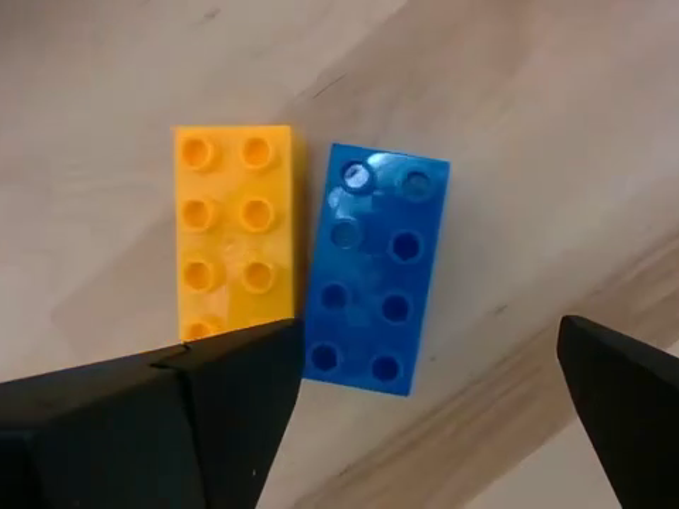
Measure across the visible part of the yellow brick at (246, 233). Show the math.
True size ≈ 3.7 cm
Opposite edges: (177, 233), (302, 233)
Size in the image = 302 - 177 = 125 px
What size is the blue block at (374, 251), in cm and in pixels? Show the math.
True size ≈ 6.6 cm
Opposite edges: (352, 385), (391, 153)
Size in the image = √((391 - 352)² + (385 - 153)²) = 235 px
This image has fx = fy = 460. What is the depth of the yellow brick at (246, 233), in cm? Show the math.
Distance = focal length × true size / size in the image = 460 × 3.7 / 125 = 13.6 cm
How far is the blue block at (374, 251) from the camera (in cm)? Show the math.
Distance = focal length × true size / size in the image = 460 × 6.6 / 235 = 12.9 cm
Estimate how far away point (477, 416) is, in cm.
15.3
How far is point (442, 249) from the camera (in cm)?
15.1
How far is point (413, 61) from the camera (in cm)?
14.8
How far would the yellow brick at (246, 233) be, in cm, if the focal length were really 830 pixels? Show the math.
Distance = focal length × true size / size in the image = 830 × 3.7 / 125 = 24.6 cm
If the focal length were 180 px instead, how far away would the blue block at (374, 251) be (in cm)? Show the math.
Distance = focal length × true size / size in the image = 180 × 6.6 / 235 = 5.1 cm
